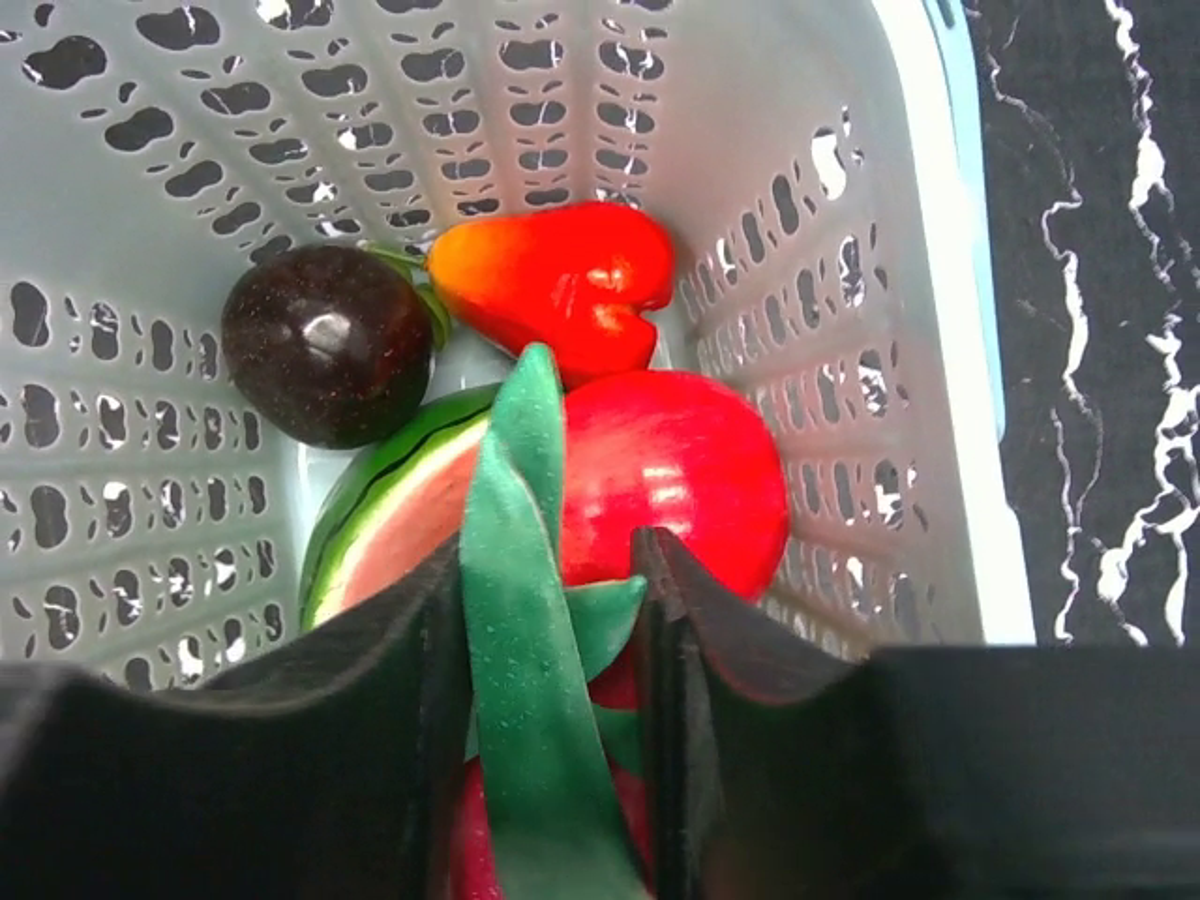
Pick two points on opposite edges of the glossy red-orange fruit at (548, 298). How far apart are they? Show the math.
Actual size ≈ 7.0 cm
Edges: (456, 314), (673, 278)
Size in the image = √((673 - 456)² + (314 - 278)²) = 220 px
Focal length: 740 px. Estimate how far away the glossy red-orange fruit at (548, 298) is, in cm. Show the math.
Distance from the camera = focal length · actual size / size in the image = 740 · 7.0 / 220 = 23.5 cm
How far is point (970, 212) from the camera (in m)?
0.117
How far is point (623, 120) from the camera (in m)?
0.188
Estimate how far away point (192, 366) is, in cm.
21.8
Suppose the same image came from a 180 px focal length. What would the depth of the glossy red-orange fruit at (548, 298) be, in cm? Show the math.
Distance from the camera = focal length · actual size / size in the image = 180 · 7.0 / 220 = 5.7 cm
